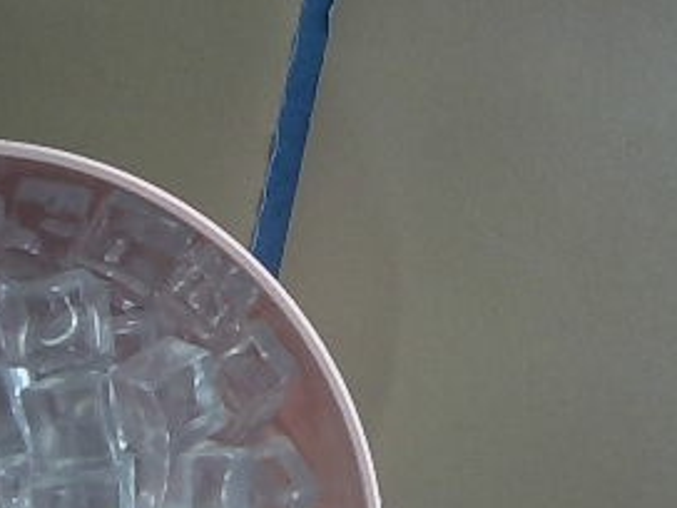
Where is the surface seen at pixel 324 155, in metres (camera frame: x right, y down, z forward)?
(-0.004, -0.031, 0.364)

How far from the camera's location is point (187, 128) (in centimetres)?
36.2

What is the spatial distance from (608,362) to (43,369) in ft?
0.581

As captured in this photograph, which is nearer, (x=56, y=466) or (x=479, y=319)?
(x=56, y=466)

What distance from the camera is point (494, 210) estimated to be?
368 millimetres

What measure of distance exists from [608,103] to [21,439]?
0.202m

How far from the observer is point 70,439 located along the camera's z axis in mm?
315

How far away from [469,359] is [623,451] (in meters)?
0.058

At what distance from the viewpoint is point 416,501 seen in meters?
0.381

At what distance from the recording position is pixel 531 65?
1.184 ft

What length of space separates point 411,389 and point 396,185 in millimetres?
66

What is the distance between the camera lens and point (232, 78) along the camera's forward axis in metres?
0.360

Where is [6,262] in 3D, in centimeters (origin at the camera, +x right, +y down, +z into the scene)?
(-9.1, 0.2, 31.5)

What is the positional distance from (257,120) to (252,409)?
0.093 metres

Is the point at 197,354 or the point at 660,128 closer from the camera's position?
the point at 197,354

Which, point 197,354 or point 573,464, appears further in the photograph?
point 573,464

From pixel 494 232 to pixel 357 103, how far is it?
0.060m

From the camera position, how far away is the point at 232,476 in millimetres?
325

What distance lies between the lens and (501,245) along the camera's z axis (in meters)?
0.369

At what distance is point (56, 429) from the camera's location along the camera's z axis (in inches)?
12.37

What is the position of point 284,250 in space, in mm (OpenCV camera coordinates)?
(-17, -1, 368)
